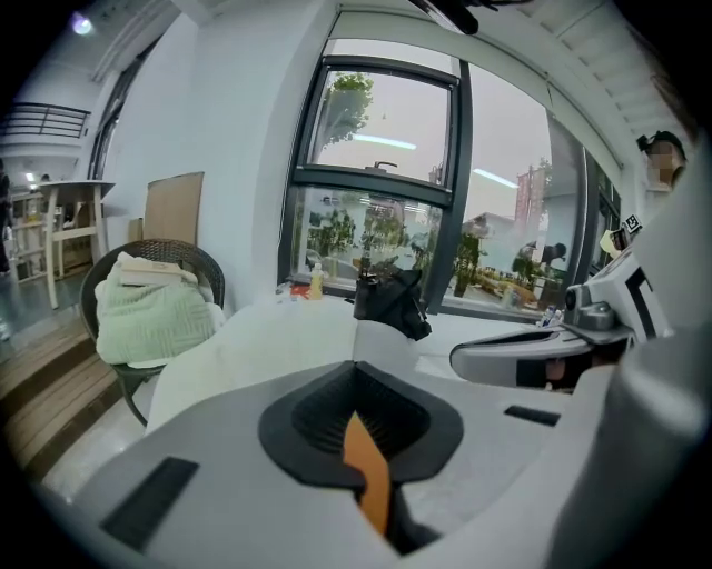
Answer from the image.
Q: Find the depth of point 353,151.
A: I'd say 79.7 cm.
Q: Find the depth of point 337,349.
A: I'd say 52.9 cm.
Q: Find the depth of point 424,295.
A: I'd say 100.8 cm.
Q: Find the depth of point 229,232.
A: I'd say 62.4 cm.
